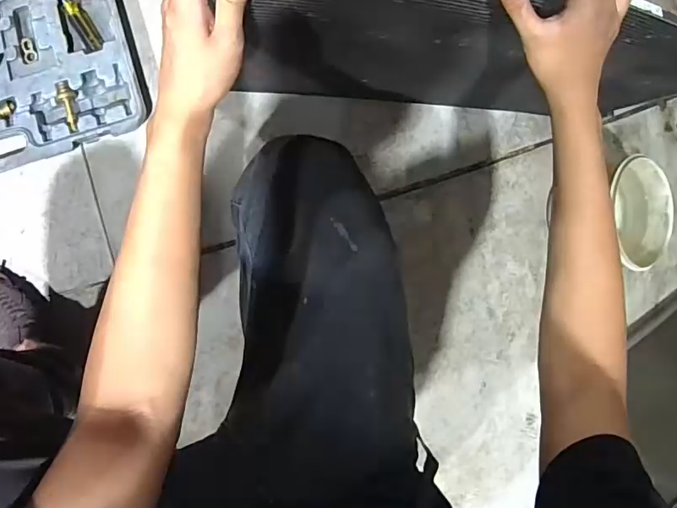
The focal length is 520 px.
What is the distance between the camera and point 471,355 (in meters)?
0.862

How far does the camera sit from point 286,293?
0.474 meters

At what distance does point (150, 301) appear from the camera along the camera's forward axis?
13.50 inches

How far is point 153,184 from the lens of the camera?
13.71 inches

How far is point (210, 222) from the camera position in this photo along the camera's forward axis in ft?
2.351

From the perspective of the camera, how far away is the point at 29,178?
24.90 inches

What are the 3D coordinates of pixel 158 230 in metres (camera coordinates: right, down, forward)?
(-0.126, -0.016, 0.348)

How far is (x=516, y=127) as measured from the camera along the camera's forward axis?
34.14 inches

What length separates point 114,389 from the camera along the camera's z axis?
32.4 centimetres

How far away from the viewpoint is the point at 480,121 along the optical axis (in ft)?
2.740

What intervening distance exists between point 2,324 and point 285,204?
419 mm

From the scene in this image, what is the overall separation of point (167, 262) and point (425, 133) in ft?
1.837

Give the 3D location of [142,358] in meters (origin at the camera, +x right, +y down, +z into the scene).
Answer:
(-0.131, 0.074, 0.335)

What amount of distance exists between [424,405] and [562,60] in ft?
2.054

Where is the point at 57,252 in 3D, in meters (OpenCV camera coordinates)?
(-0.390, 0.004, 0.652)
